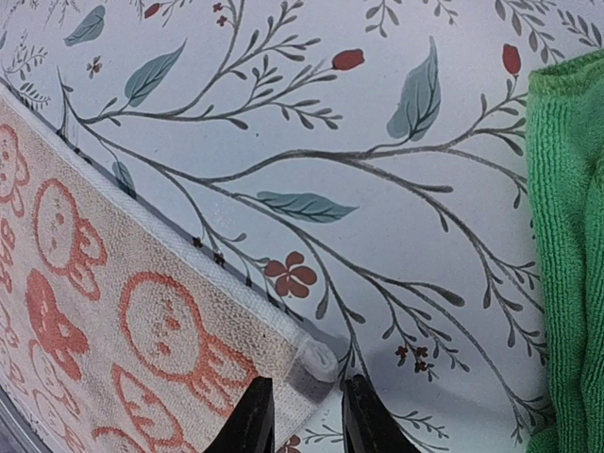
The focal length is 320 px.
Q1. Give the depth of the point at (x=178, y=319) relative to the camera. I need it in mm. No need to be exact. Answer in JSON.
A1. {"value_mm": 113}

Q2. So how far away from us is the point at (x=470, y=112) in this picture in mm? No need to be exact. Answer in JSON.
A2. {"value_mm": 79}

Q3. Is the point at (x=91, y=181) nearer the camera than the point at (x=411, y=275) is? Answer in JSON.
A3. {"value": false}

Q4. Estimate the true distance between the point at (x=304, y=363) and the point at (x=453, y=407). I need it in mm. No need to be exact. Answer in JSON.
A4. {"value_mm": 56}

Q5. Give the 3D distance separating the point at (x=178, y=319) and the point at (x=470, y=112). I need it in mm. No need to be exact. Answer in JSON.
A5. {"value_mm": 122}

